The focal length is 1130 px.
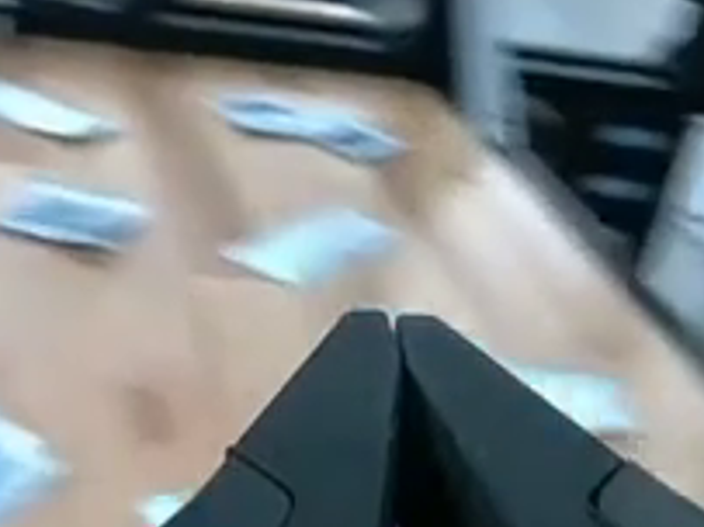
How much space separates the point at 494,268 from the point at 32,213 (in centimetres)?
22.4

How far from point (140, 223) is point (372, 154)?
7.53 inches

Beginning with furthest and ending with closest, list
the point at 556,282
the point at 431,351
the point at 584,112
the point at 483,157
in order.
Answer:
1. the point at 584,112
2. the point at 483,157
3. the point at 556,282
4. the point at 431,351

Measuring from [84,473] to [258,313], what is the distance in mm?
129

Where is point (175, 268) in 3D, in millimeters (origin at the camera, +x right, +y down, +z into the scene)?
(-78, 2, 491)

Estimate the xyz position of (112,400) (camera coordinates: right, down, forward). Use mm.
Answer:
(-85, 48, 400)

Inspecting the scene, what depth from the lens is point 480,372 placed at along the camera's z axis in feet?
0.307

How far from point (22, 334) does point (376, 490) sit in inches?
14.68

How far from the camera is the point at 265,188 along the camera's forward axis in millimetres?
588

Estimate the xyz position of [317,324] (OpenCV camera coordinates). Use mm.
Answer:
(-15, 25, 479)

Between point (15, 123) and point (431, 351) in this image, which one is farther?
point (15, 123)

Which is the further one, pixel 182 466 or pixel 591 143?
pixel 591 143

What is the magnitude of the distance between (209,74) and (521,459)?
0.675 m

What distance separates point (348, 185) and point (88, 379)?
0.246 m

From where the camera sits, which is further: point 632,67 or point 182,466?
point 632,67

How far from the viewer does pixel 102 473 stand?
1.196 ft

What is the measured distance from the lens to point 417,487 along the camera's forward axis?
91mm

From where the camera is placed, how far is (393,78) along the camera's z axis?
815mm

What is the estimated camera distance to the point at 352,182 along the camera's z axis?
0.625 m

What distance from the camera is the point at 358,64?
2.714ft

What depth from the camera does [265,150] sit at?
0.633 meters

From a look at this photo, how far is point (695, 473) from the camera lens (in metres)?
0.442

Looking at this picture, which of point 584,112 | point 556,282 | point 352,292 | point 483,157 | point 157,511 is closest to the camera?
point 157,511
